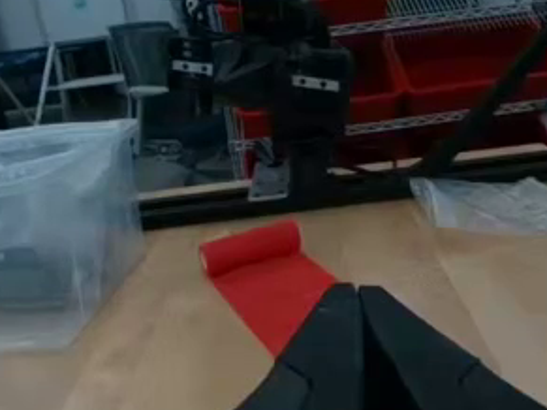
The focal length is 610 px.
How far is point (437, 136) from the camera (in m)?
2.126
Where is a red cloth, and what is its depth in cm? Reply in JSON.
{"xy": [273, 283], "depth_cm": 57.2}
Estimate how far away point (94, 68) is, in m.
4.932
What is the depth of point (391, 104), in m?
2.063
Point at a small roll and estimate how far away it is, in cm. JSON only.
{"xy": [264, 243], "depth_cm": 61.7}
